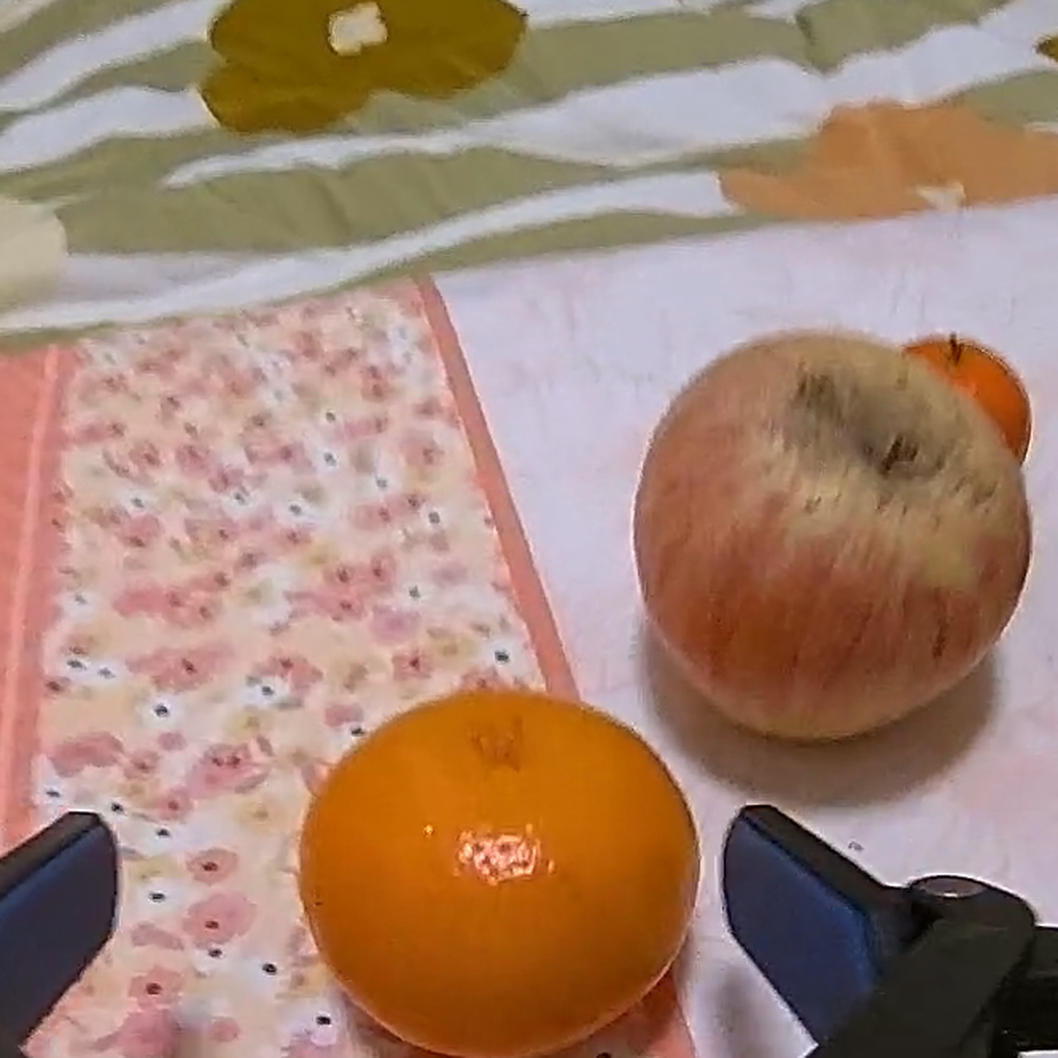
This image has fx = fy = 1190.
For the longest reach from an image edge to the pale red apple, should the arm enter from the left or right edge?
Left.
Making a two-panel strip of the large orange @ column 498, row 866 and the pale red apple arranged as they are in the photo, which panel goes on the right, the pale red apple or the large orange @ column 498, row 866?
The pale red apple.
